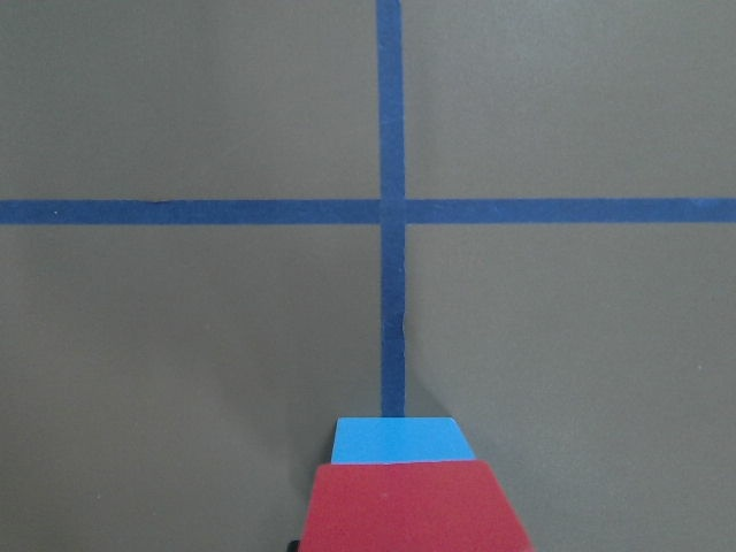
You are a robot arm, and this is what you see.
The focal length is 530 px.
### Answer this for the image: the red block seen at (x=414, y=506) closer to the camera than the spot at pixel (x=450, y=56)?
yes

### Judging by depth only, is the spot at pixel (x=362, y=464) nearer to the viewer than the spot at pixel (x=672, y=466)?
yes

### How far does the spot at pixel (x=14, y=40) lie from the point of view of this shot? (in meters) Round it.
It's 0.21m away.

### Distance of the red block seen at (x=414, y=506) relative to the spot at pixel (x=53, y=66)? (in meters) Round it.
approx 0.21m

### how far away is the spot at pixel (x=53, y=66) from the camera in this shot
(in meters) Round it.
Maybe 0.21m.

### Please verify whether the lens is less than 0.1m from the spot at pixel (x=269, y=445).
no

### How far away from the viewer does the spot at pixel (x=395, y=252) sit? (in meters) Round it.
It's 0.22m away.

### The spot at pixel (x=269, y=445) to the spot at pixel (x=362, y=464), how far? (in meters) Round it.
That's roughly 0.07m.

